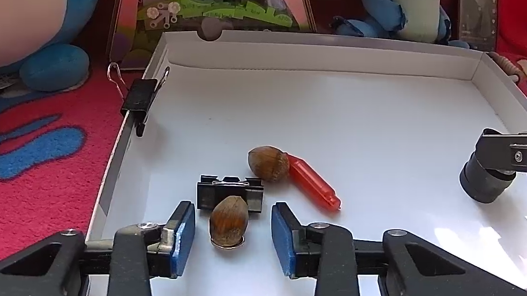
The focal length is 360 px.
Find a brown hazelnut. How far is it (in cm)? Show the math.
Location: (228, 224)
Edge pixels: (229, 196), (229, 247)
Span in pixels = 247 - 196 = 51 px
Actual span ≈ 2.4 cm
Depth = focal length * actual span / span in pixels = 360 * 2.4 / 51 = 16.9 cm
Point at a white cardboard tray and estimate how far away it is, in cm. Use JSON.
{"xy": [388, 119], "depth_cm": 24.5}
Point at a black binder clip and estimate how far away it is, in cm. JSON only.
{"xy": [141, 94], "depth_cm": 20.4}
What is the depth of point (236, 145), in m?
0.22
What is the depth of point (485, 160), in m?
0.17
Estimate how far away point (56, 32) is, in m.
0.24
